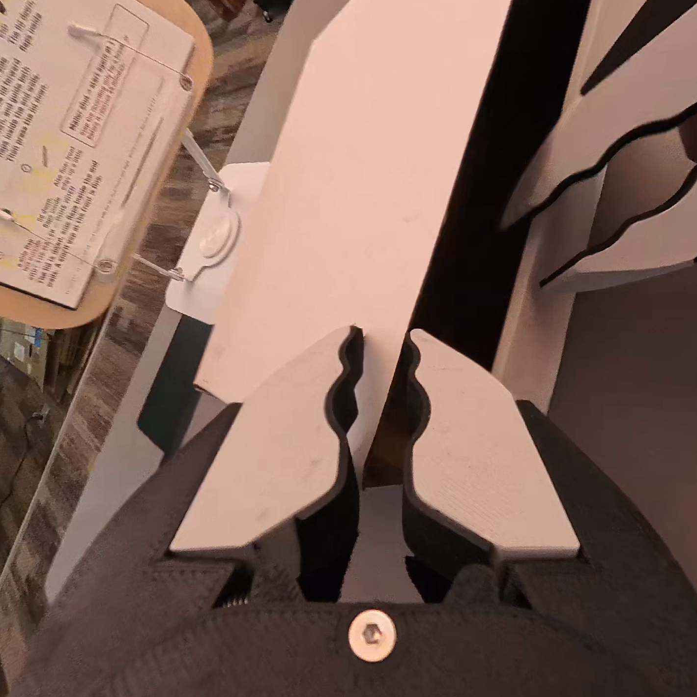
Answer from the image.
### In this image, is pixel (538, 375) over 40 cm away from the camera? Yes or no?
no

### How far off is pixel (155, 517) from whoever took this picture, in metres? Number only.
0.071

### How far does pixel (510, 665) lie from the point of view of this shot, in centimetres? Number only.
4.4

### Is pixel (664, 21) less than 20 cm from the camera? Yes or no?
yes

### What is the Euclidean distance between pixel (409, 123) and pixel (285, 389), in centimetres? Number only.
13.1

